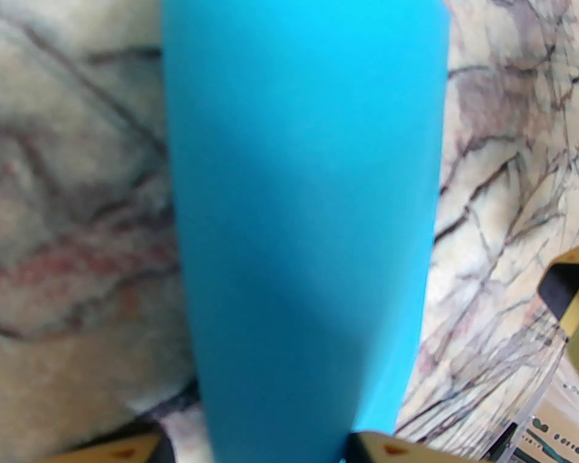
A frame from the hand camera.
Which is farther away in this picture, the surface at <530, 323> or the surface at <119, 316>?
the surface at <530, 323>
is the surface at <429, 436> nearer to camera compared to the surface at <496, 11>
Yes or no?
no
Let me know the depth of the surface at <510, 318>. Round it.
approximately 22 cm
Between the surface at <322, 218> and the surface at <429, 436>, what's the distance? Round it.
approximately 20 cm
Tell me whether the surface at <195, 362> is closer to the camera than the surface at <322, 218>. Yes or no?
no
